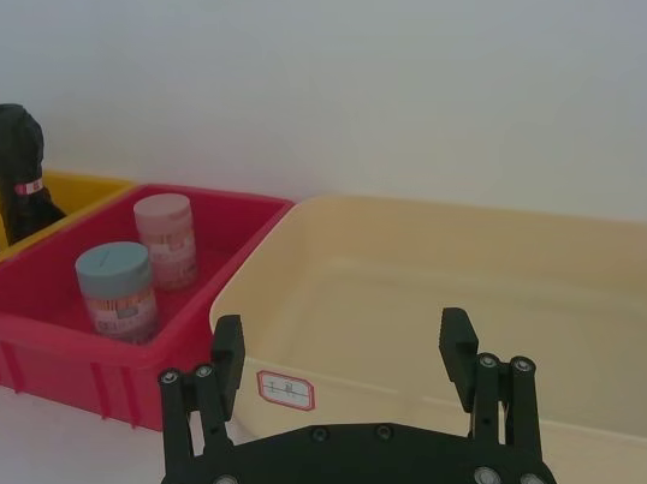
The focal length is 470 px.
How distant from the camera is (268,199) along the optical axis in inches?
18.46

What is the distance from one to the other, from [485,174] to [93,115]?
0.41m

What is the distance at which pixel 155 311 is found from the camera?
35.7 centimetres

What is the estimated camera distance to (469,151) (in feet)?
1.38

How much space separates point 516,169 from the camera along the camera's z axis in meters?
0.41

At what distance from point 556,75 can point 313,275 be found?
27.2 cm

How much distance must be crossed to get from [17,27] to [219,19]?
0.23 meters

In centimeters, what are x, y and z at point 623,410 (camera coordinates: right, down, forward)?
(20.5, 11.5, 32.4)

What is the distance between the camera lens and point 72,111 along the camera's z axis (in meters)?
0.51

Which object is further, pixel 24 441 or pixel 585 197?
pixel 585 197

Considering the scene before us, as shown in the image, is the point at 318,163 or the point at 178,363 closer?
the point at 178,363

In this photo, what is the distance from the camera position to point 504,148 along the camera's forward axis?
0.41 meters

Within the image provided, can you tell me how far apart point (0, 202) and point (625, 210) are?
57.1cm

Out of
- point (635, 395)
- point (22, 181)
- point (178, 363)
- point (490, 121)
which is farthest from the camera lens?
point (22, 181)

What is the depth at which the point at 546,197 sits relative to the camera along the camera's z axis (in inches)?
16.44

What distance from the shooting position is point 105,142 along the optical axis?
1.701ft

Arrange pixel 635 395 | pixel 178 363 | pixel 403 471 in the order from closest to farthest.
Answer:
pixel 403 471
pixel 178 363
pixel 635 395

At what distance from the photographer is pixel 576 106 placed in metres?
0.38

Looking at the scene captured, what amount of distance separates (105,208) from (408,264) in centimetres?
29.9

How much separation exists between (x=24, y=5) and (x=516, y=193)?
0.52 meters

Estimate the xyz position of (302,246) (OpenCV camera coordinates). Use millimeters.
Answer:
(-20, 4, 447)

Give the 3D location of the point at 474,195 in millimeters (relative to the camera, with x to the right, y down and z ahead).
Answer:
(139, -44, 435)

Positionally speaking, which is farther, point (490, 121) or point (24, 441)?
point (490, 121)
